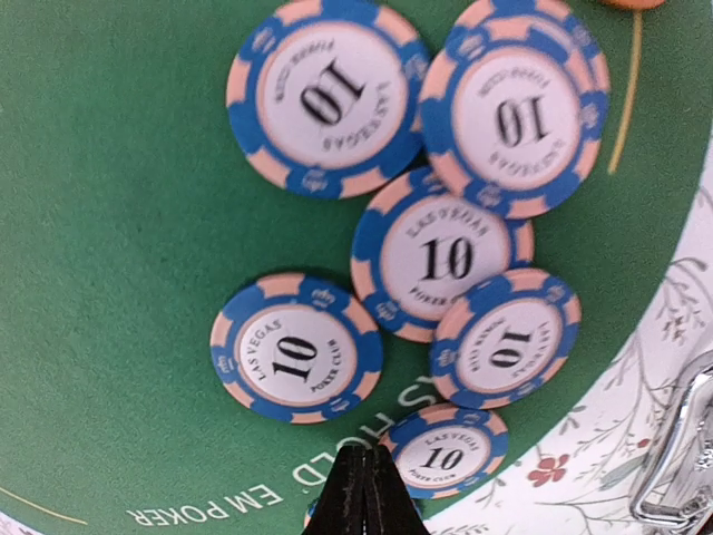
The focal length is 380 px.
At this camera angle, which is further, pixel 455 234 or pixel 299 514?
pixel 299 514

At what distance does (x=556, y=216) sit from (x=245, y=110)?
70 mm

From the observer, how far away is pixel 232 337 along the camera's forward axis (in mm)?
83

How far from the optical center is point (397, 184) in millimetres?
73

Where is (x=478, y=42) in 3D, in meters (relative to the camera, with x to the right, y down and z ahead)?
(0.023, -0.043, 0.062)

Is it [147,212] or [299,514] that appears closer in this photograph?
[147,212]

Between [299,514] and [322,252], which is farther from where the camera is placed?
[299,514]

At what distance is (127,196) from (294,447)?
78 millimetres

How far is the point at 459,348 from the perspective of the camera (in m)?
0.08

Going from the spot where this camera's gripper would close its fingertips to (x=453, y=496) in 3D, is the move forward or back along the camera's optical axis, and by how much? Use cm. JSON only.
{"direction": "forward", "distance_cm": 1.9}

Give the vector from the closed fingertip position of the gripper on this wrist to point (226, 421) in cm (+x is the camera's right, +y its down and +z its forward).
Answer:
(-3.7, -0.9, 0.1)

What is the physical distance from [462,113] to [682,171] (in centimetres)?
7.0

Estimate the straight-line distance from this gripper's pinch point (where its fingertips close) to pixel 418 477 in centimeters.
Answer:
2.1

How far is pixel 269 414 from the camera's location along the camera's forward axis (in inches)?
3.54

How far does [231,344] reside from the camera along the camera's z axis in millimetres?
83

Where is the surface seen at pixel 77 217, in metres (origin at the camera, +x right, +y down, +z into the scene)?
(-0.067, -0.011, 0.073)

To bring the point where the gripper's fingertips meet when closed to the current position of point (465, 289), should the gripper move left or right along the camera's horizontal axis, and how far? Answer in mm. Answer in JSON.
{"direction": "right", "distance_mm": 22}

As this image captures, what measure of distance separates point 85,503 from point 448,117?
0.621ft

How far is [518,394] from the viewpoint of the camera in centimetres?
9.3

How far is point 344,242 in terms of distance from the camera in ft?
0.26

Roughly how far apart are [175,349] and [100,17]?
0.267 ft

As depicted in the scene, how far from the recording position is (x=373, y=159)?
71mm

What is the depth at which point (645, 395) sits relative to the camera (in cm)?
10.5

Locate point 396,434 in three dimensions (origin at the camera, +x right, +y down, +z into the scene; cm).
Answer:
(1.0, 4.5, 9.4)

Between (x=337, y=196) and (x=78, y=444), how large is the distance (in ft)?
0.40
